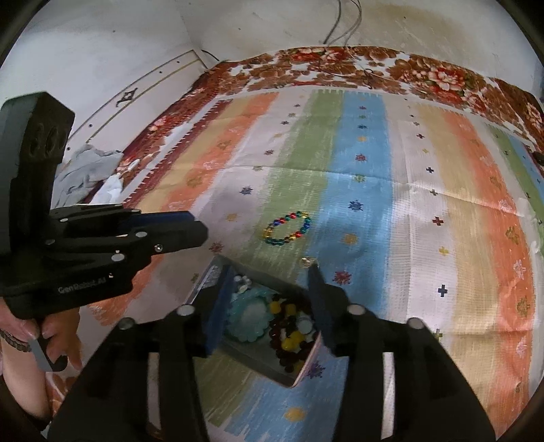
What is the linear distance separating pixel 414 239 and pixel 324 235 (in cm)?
13.6

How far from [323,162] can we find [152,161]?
0.514 metres

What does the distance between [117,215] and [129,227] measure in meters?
0.017

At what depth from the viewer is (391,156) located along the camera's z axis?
1.132 ft

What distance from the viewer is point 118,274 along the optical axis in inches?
2.97

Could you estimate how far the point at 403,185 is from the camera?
302mm

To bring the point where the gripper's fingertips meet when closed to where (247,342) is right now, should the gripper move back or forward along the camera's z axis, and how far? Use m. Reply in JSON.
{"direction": "forward", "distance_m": 0.095}

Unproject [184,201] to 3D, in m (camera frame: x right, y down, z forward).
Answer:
(-0.178, -0.038, 0.400)

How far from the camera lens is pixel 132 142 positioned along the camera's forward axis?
728mm

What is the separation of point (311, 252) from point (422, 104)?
0.603m

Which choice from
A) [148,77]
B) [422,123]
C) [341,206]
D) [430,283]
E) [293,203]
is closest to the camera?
[430,283]

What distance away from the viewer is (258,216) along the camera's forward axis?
34.0cm

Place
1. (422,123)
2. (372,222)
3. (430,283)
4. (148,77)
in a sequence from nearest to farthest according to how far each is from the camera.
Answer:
(430,283) → (372,222) → (422,123) → (148,77)

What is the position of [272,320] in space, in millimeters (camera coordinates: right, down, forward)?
(1, 119, 229)

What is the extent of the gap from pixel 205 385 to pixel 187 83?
52.56 inches

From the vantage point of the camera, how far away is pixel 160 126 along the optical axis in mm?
729

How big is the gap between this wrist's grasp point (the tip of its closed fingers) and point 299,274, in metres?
0.144

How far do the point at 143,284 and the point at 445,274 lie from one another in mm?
466

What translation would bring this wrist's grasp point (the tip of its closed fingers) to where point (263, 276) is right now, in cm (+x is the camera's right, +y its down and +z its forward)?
(-1.0, 2.3, 8.7)

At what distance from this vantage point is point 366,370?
4.7 cm

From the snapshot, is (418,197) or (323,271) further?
(418,197)

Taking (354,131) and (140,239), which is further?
(354,131)

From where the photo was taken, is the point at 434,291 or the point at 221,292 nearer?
the point at 221,292

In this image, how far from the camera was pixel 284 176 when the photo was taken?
0.377 m

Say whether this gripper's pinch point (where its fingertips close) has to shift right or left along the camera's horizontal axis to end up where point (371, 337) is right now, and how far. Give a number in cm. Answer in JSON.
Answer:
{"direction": "right", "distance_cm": 3.5}

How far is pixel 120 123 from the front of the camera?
0.718 metres

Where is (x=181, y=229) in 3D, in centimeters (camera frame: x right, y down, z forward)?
(-5.9, 0.6, 12.8)
